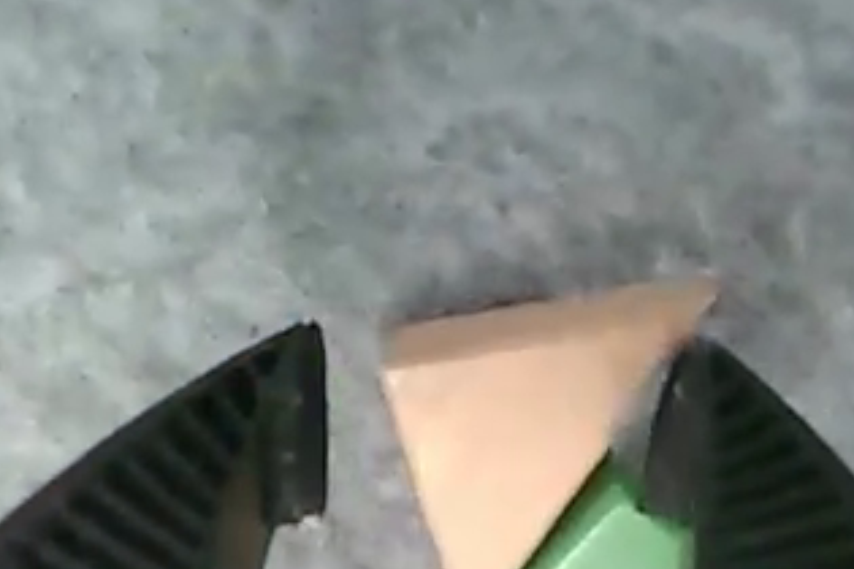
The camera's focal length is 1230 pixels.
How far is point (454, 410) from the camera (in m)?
0.128
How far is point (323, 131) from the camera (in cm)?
13.3
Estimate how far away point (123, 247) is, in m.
0.140
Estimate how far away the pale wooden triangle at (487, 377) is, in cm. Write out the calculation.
True size: about 2.4 cm
Edge pixels: (414, 323), (597, 459)
Size in the image = sqrt((597 - 414)^2 + (459 - 323)^2) = 228 px
Depth = focal length * true size / size in the image = 1230 * 2.4 / 228 = 12.9 cm
